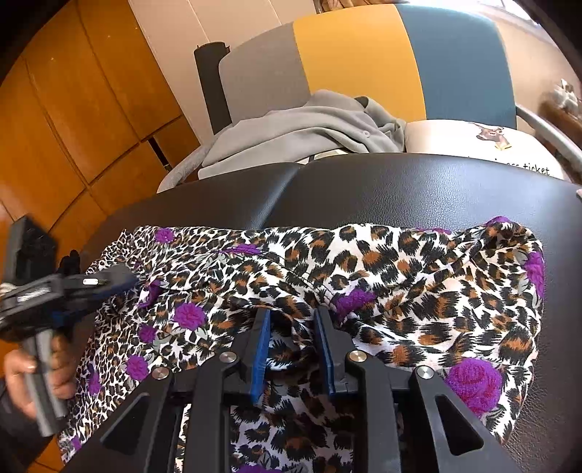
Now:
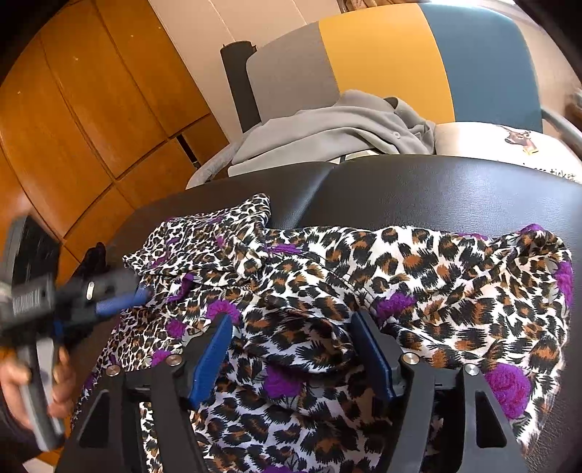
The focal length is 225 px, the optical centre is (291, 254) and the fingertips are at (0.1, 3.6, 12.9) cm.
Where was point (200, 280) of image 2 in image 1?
[167, 285]
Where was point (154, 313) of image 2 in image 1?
[126, 319]
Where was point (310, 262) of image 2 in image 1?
[270, 262]
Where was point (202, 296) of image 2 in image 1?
[170, 300]
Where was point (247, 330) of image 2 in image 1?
[213, 331]
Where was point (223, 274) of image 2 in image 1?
[187, 277]
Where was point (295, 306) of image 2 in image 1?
[257, 306]
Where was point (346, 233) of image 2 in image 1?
[306, 232]
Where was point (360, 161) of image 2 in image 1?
[327, 161]
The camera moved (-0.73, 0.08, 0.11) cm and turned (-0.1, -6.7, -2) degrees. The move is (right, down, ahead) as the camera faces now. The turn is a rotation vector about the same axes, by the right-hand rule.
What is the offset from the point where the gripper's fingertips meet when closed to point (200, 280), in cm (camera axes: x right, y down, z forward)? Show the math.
Match in image 1: (167, 285)
Lens distortion: too large to triangulate
Depth ≈ 17.6 cm
Right of the camera ≈ -7.6 cm
Down from the camera ≈ 2.1 cm
From the fingertips = (right, down, depth) - fingertips = (-7.6, 2.1, 17.6) - (0.1, 3.6, 12.9) = (-7.7, -1.5, 4.7) cm
Would closing now pinch that exact spot? no
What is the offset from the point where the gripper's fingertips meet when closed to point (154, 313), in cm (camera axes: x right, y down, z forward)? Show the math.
Match in image 1: (126, 319)
Lens distortion: too large to triangulate
Depth ≈ 19.2 cm
Right of the camera ≈ -14.0 cm
Down from the camera ≈ 5.9 cm
From the fingertips = (right, down, depth) - fingertips = (-14.0, 5.9, 19.2) - (0.1, 3.6, 12.9) = (-14.1, 2.3, 6.3) cm
Would closing now pinch that exact spot? no
